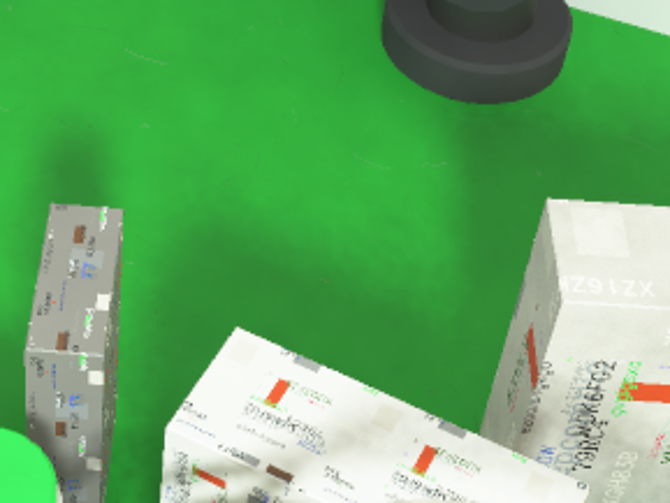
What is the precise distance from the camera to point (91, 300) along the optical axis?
0.79 meters

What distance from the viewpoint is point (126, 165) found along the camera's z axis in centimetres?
108.0

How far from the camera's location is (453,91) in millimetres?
1148

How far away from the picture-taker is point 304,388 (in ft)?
2.35

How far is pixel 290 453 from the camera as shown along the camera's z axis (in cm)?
69.3
